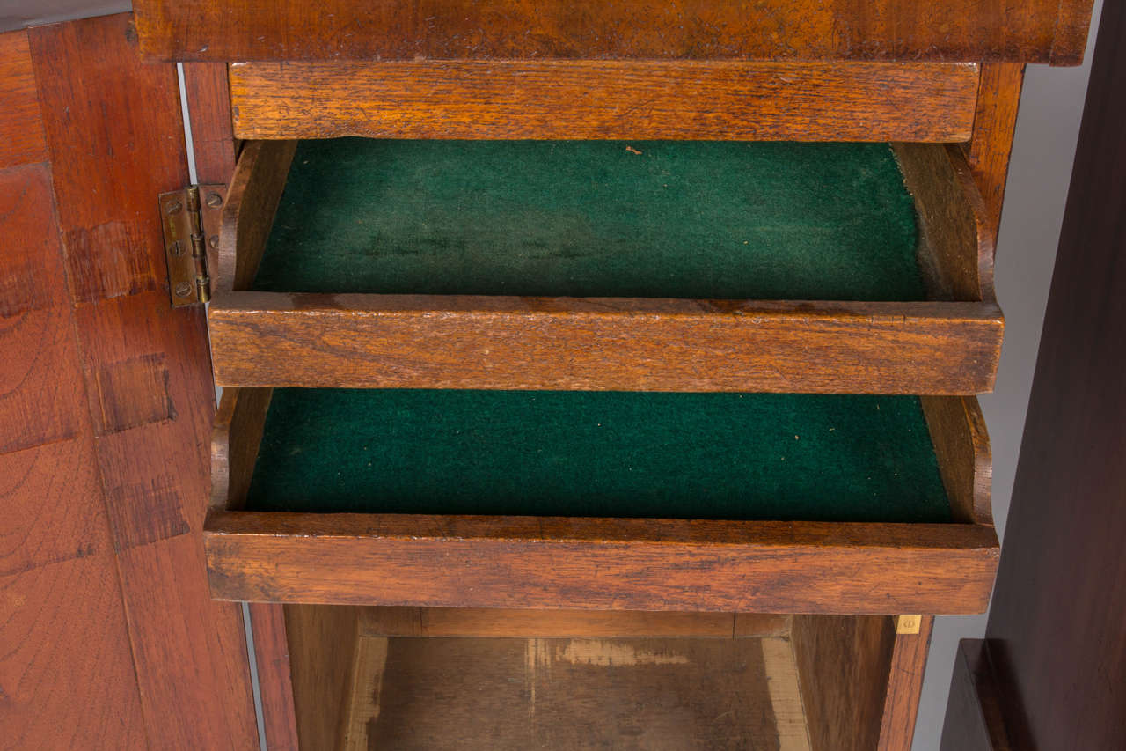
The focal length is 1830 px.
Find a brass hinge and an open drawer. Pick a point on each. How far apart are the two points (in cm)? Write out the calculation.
Brass hinge: pixel (192, 240), depth ≈ 107.1 cm
Open drawer: pixel (608, 268), depth ≈ 102.2 cm
Offset in the image plane ≈ 24.4 cm
Depth offset = 107.1 - 102.2 = 4.9 cm
Straight-line distance = √(offset in the image plane² + depth offset²) = √(24.4² + 4.9²) = 24.9 cm
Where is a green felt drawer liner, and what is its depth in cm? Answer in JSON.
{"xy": [597, 457], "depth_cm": 105.6}
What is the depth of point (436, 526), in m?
0.979
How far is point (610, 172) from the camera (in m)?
1.092
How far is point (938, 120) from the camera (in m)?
0.962
